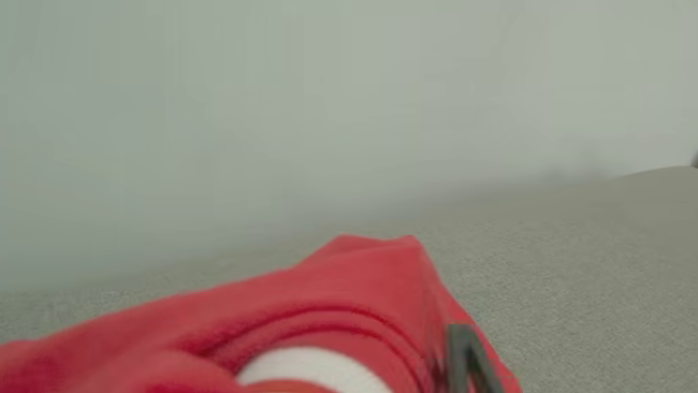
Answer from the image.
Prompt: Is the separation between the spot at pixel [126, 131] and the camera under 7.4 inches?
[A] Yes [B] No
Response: B

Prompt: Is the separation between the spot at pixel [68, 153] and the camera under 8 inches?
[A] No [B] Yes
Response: A

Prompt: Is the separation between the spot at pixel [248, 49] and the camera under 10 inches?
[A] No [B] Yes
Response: A

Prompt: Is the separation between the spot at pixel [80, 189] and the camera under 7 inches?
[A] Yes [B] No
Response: B

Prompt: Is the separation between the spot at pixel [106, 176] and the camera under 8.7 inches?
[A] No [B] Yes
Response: A

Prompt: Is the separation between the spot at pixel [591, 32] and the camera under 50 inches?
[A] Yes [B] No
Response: A

